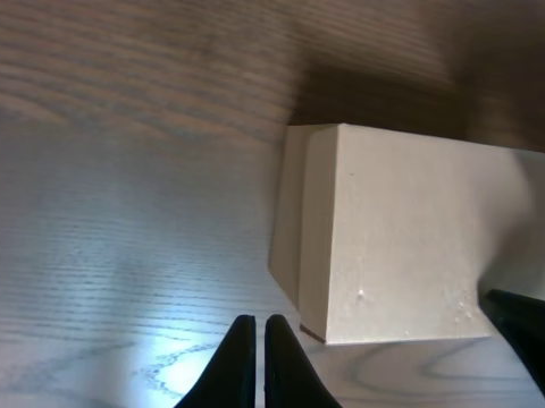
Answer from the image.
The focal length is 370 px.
what is distance of point (x=165, y=270) to the camera The depth is 31 centimeters.
what is distance of point (x=542, y=237) to the camera The depth is 28 centimeters.
what is distance of point (x=182, y=109) to the camera The depth is 29 centimeters.
what is distance of point (x=231, y=350) to the camera The depth is 7 centimeters.
